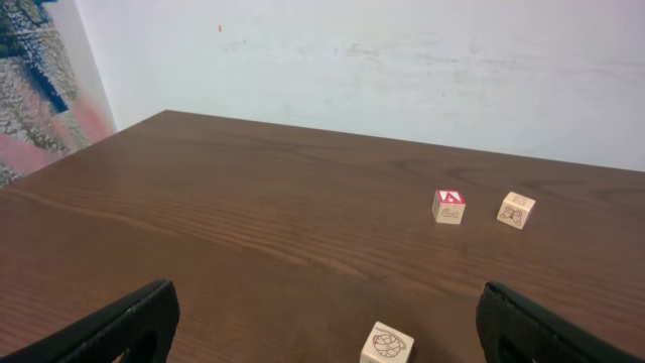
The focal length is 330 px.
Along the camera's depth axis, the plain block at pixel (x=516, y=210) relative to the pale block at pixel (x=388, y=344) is farther.
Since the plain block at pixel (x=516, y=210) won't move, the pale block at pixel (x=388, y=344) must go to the right in the image to meet it.
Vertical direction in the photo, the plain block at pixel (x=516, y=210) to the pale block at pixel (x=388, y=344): down.
